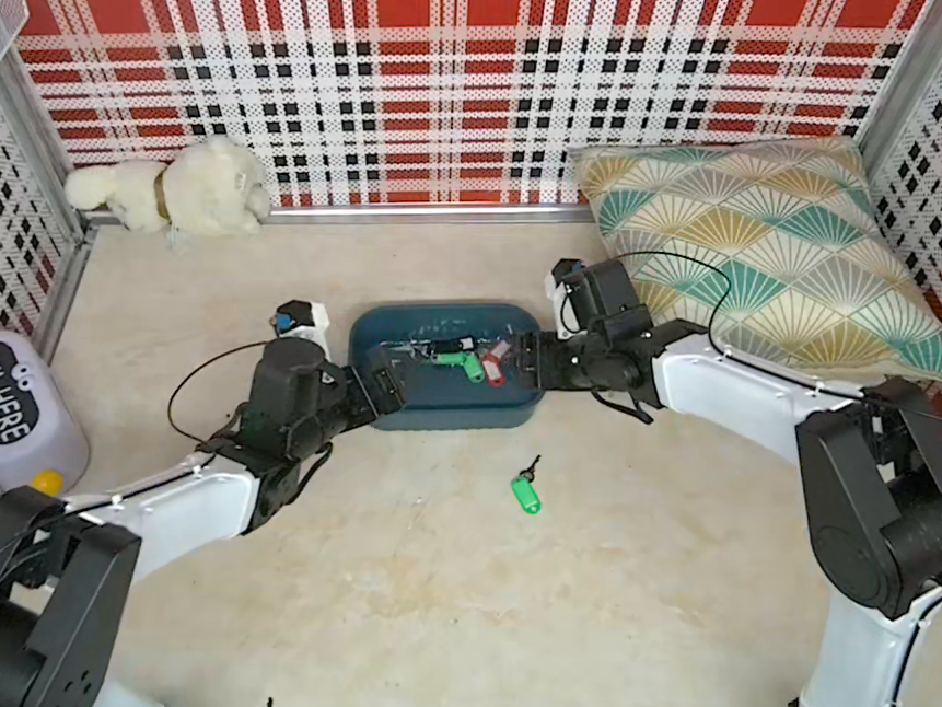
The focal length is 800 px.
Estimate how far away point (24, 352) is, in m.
0.955
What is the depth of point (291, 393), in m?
0.706
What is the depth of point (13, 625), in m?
0.449
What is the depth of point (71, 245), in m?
1.272
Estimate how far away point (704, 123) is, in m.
1.179
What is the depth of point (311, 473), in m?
0.811
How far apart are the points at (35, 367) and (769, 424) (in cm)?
79.2
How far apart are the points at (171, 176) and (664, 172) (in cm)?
69.3
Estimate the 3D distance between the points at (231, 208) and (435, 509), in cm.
52.0
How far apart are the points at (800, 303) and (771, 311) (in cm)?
3.5
